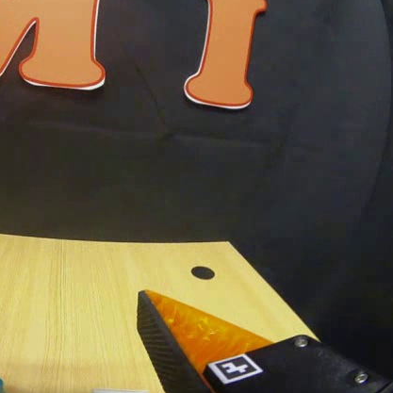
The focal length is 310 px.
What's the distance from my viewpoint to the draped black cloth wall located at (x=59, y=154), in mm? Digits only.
505
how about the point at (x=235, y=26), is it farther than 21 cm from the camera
yes
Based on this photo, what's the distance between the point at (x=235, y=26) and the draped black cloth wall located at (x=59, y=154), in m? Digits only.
0.438
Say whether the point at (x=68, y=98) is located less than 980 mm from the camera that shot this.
yes
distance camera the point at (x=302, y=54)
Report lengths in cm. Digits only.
58.5
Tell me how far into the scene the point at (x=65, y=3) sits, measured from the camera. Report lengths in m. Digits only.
0.363
